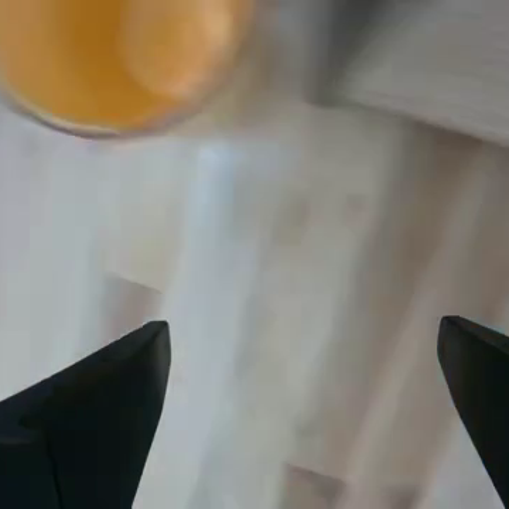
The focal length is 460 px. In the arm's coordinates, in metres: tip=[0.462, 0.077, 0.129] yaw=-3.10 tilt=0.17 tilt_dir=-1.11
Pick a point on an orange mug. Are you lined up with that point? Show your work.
Orange mug: pixel (99, 57)
Where the gripper would land: (298, 248)
Error right in the picture ≈ -0.060 m
Error up in the picture ≈ 0.074 m
Picture right, in the arm's axes = (cos(yaw), sin(yaw)) = (cos(-3.10), sin(-3.10)) = (-0.999, -0.042)
Picture up, in the arm's axes = (-sin(yaw), cos(yaw)) = (0.042, -0.999)
Move = error right * picture right + error up * picture up = -0.060 * (-0.999, -0.042) + 0.074 * (0.042, -0.999) = (0.063, -0.071) m
Goal = tip + move = (0.462, 0.077) + (0.063, -0.071) = (0.525, 0.006) m
Length of the move = sqrt(0.063^2 + (-0.071)^2) = 0.095 m
Lined up (within 0.02 m)? 0.095 >= 0.02, so no
